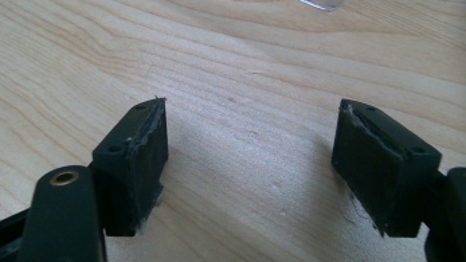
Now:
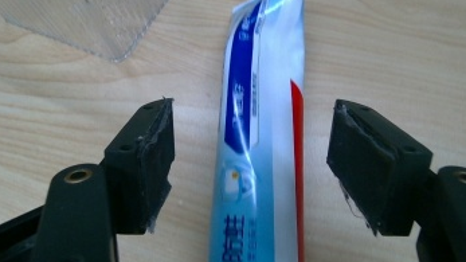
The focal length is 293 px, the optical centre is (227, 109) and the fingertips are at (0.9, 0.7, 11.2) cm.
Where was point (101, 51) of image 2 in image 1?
out of view
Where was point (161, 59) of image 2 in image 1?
[386, 17]
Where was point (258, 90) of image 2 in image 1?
out of view
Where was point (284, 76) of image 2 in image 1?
out of view
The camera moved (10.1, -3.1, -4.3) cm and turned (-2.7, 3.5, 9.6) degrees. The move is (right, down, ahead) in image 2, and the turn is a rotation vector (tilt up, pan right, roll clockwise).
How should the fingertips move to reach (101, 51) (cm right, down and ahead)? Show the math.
In image 1: out of view, so can't triangulate
Depth by eye ≈ 17.9 cm
Right of the camera = (x - centre x) × depth / focal length = (101 - 227) × 17.9 / 293 = -7.7 cm
Down from the camera = (y - centre y) × depth / focal length = (51 - 109) × 17.9 / 293 = -3.5 cm
From the fingertips = (right, down, depth) - fingertips = (-7.7, -3.5, 17.9) - (0.9, 0.7, 11.2) = (-8.6, -4.2, 6.7) cm
Between the fingers? no
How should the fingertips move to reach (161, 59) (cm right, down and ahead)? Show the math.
In image 1: (386, 17)
Lens distortion: small
Corrected for the turn = (386, 17) rotated by (2.7, -3.5, -9.6) degrees = (348, -19)
Shift in x = 348 - 161 = 187 px
Pixels from centre = 348 - 227 = 121 px
Depth = (focal length × move right - pixels from centre × move ahead) / shift = (293 × 10.1 - 121 × (-4.3)) / 187 = (2959.3 - (-520.3)) / 187 = 3479.6 / 187 = 18.6 cm
Right of the camera = (x - centre x) × depth / focal length = (161 - 227) × 18.6 / 293 = -4.2 cm
Down from the camera = (y - centre y) × depth / focal length = (59 - 109) × 18.6 / 293 = -3.2 cm
From the fingertips = (right, down, depth) - fingertips = (-4.2, -3.2, 18.6) - (0.9, 0.7, 11.2) = (-5.1, -3.9, 7.4) cm
Between the fingers? no
